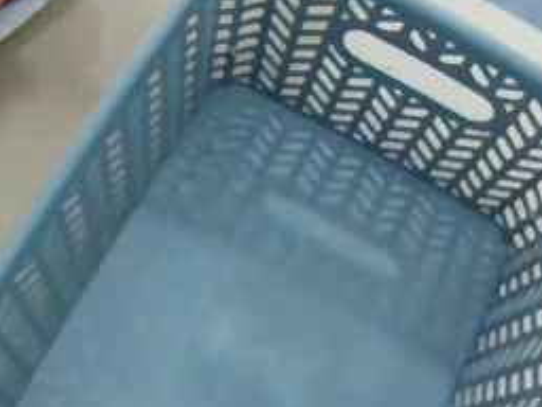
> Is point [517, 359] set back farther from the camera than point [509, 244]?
no
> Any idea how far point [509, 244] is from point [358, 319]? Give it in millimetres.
107 millimeters
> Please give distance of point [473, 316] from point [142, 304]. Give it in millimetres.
186 millimeters
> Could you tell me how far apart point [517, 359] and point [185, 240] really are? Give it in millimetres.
185 millimeters
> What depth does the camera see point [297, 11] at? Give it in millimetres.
389 millimeters
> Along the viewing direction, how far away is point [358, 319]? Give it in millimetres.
415 millimeters
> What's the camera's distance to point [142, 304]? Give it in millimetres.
398 millimeters
